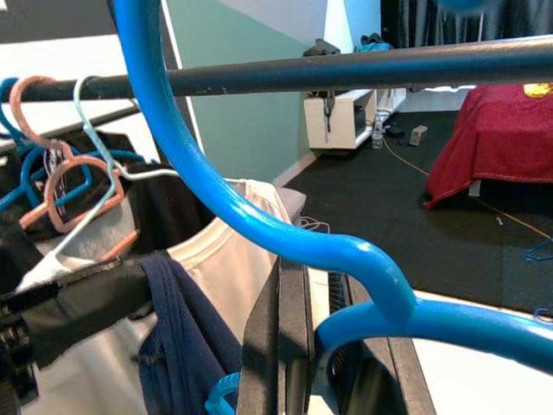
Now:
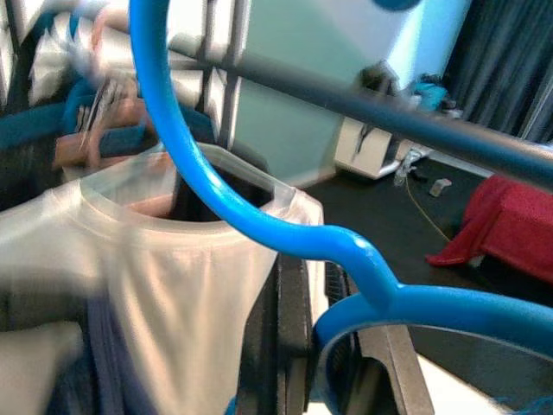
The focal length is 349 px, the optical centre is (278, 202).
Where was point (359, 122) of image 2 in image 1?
[261, 98]
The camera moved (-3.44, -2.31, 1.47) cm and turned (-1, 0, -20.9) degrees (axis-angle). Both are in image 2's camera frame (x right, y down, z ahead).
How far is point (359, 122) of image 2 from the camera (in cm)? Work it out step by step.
Match in image 1: (261, 98)
Lens distortion: small
With the camera's turn undone = (261, 98) rotated by (1, 0, 20.9) degrees = (300, 92)
Shift in x = 300 - 359 = -59 px
Pixels from centre = 300 - 278 = 22 px
Depth = (focal length · move right - pixels from centre · move ahead) / shift = (349 · (-3.44) - 22 · 1.47) / (-59) = (-1200.56 - 32.34) / (-59) = -1232.9 / (-59) = 20.9 cm
